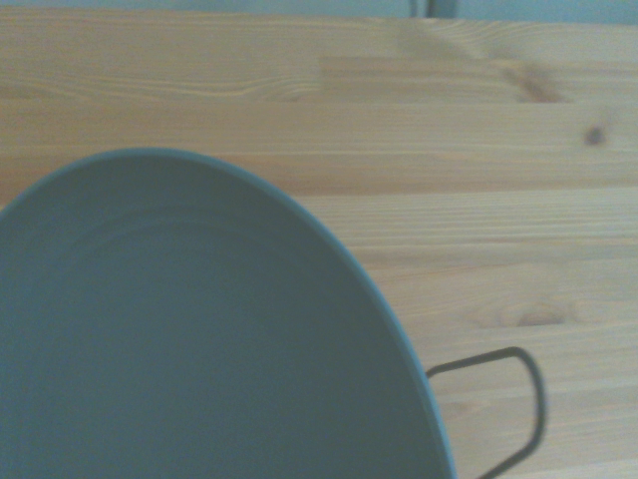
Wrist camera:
Is pixel x=290, y=35 farther from the camera than pixel x=421, y=263?
A. No
B. Yes
B. Yes
Give the 3D distance separating pixel x=598, y=264 and pixel x=517, y=428.
A. 22.1 cm
B. 13.9 cm
B. 13.9 cm
What is the distance between pixel x=421, y=263 and pixel x=290, y=35, measured point to point?
A. 4.4 cm
B. 9.6 cm
C. 21.2 cm
C. 21.2 cm
how far is pixel x=605, y=90 from pixel x=395, y=281 in real life
A. 26.2 cm
B. 6.4 cm
C. 10.2 cm
D. 16.4 cm
A. 26.2 cm
is pixel x=598, y=264 further away than 19 cm from cam
A. No
B. Yes
B. Yes
I need the depth offset of pixel x=605, y=90 relative to pixel x=395, y=281, please.
A. 47.0 cm
B. 10.0 cm
C. 21.7 cm
B. 10.0 cm
